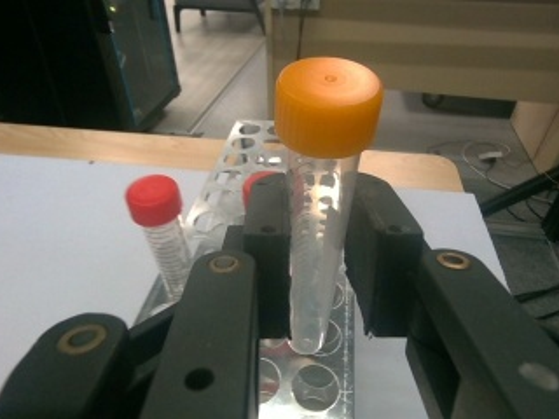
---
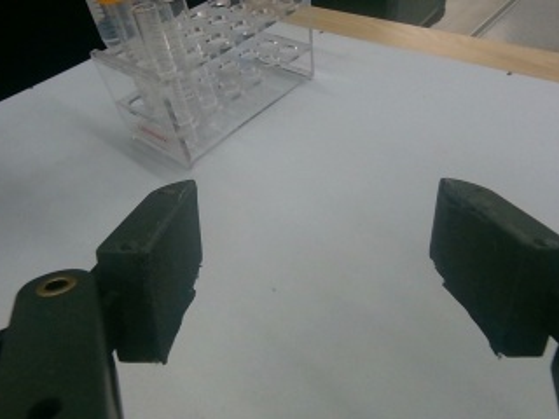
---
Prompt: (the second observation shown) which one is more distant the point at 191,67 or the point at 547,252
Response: point at 191,67

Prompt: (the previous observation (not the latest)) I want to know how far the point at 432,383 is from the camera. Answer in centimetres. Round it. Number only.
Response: 7

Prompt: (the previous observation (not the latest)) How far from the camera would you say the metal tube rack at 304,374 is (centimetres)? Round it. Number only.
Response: 16

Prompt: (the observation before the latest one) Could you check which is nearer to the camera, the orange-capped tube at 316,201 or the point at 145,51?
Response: orange-capped tube at 316,201

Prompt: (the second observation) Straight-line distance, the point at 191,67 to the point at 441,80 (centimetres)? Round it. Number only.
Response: 21

